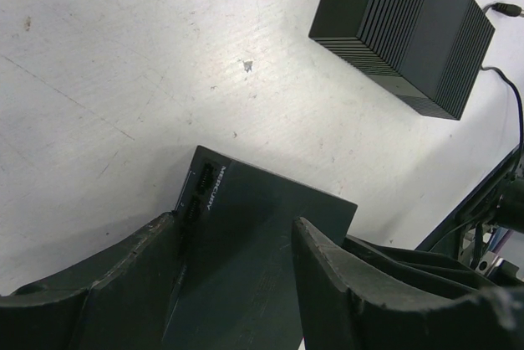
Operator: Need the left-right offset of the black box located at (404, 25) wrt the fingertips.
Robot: Right by 8.3 cm
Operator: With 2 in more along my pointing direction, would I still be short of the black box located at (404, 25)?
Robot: Yes
